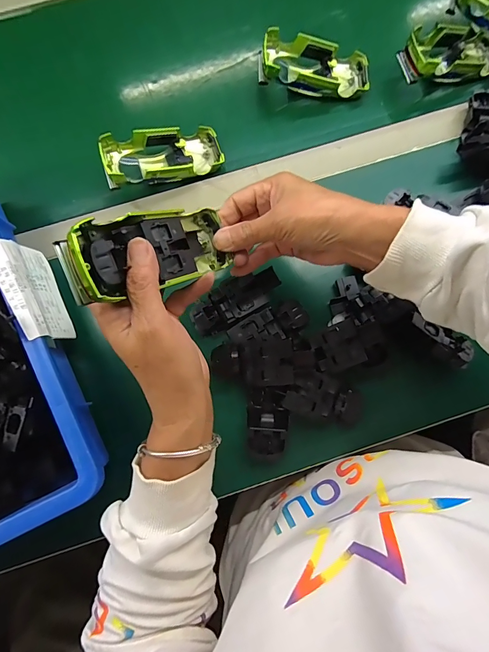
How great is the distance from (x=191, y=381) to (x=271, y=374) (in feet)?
0.393

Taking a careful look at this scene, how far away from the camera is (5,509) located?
334 mm

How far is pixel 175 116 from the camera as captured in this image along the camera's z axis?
17.35 inches

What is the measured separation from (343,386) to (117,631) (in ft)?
0.886

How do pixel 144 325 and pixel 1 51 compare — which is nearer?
pixel 144 325

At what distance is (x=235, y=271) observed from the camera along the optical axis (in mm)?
317

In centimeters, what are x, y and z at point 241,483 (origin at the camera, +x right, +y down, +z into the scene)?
(-0.4, 16.6, 36.6)

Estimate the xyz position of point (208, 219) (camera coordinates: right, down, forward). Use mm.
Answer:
(-31, -93, 302)

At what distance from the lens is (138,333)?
221 millimetres

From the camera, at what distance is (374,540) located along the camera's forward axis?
0.708 feet

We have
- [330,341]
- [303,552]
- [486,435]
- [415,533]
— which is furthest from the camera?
[486,435]

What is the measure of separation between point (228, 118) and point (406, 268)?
1.049ft

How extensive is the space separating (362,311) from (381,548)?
0.208 m

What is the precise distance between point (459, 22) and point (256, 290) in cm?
42.9

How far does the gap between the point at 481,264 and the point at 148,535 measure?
0.298m

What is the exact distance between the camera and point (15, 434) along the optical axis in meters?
0.308

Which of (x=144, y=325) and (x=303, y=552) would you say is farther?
(x=303, y=552)

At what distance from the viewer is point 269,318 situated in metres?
0.359

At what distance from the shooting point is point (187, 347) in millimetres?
235

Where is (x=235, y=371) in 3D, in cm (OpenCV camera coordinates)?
(-0.9, 4.6, 34.9)

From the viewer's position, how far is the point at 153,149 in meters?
0.405

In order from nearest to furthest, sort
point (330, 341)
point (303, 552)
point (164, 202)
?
point (303, 552) → point (330, 341) → point (164, 202)

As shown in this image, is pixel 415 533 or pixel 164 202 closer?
pixel 415 533
